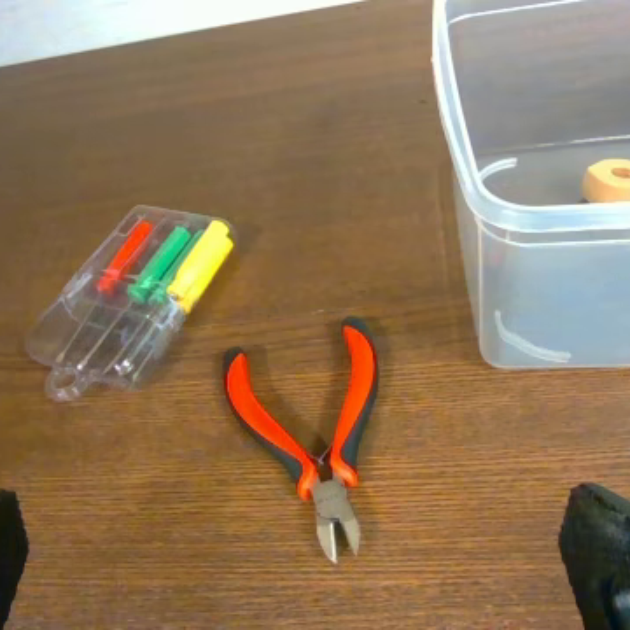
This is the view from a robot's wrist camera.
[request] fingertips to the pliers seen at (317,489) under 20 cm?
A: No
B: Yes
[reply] B
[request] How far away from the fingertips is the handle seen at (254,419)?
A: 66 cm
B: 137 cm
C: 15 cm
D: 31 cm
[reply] C
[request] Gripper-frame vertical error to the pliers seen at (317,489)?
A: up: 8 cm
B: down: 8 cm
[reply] B
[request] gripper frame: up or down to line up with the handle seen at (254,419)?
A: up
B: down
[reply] B
